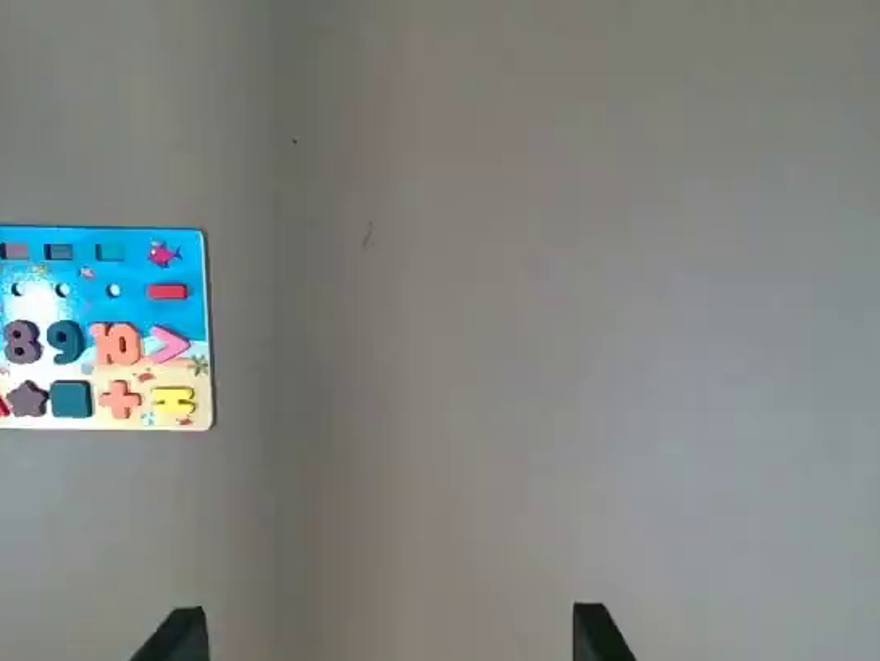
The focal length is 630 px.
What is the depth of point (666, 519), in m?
0.58
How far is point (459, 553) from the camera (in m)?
0.59
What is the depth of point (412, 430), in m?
0.57
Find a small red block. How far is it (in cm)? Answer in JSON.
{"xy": [157, 290], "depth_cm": 54.2}
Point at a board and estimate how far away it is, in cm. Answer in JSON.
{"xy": [52, 328], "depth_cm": 54.7}
